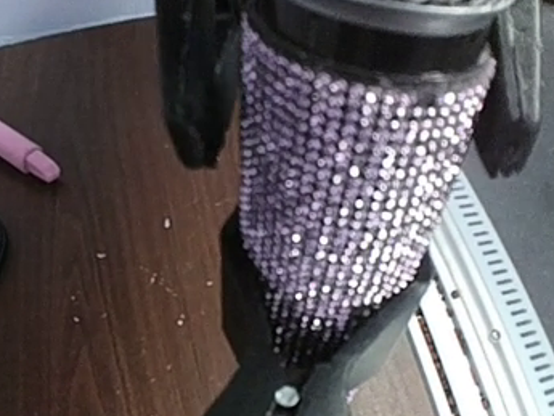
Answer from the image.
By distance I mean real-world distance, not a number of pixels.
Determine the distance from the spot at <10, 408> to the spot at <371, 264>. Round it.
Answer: About 38 cm, straight-line.
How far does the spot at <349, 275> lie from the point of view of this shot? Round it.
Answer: Depth: 13 cm.
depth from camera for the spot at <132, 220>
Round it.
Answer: Roughly 50 cm.
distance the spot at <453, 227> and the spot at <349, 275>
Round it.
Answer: About 42 cm apart.
